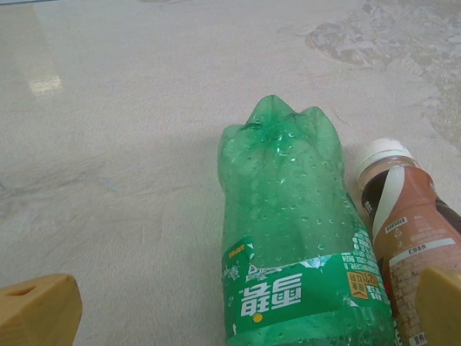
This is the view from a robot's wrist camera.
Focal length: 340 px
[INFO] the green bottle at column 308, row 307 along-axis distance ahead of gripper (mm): 7
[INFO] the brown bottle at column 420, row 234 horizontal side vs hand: right
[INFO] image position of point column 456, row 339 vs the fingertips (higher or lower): lower
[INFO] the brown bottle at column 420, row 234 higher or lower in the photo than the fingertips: higher
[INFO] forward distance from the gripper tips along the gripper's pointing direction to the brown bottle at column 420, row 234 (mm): 40
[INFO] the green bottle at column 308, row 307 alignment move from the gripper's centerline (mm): 20 right / 17 down
